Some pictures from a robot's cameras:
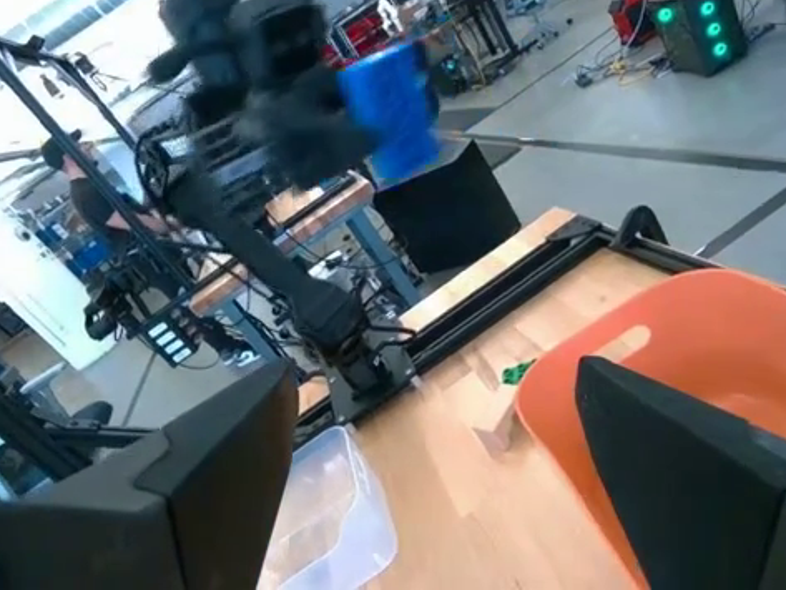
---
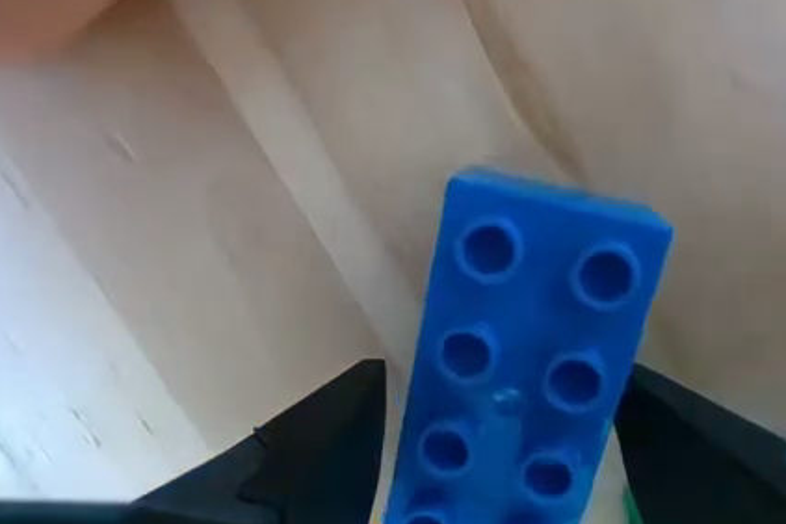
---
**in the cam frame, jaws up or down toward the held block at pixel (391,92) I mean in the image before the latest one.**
Up in the wrist-cam view.

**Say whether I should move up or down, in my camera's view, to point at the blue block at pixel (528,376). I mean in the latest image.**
Up, in the image.

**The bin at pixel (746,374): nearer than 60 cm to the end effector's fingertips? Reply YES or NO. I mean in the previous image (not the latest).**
YES

